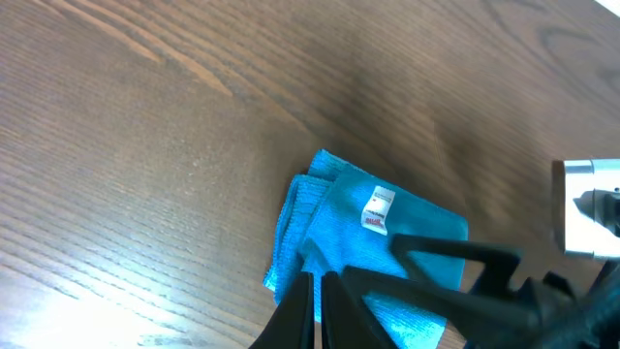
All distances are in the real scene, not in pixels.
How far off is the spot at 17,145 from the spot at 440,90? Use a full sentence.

A string stretched from the spot at 440,90 to the spot at 17,145 would measure 36.0 cm.

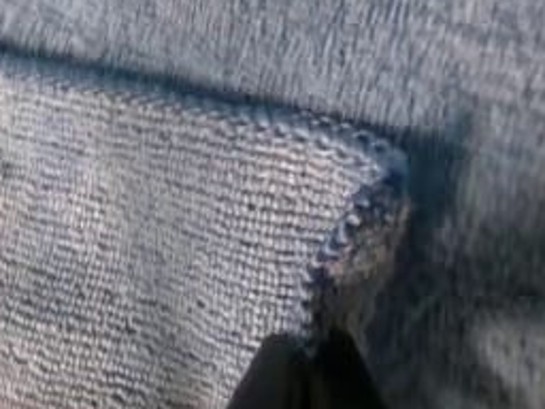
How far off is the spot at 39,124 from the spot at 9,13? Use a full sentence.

A string stretched from the spot at 9,13 to the spot at 39,124 would measure 2.1 cm.

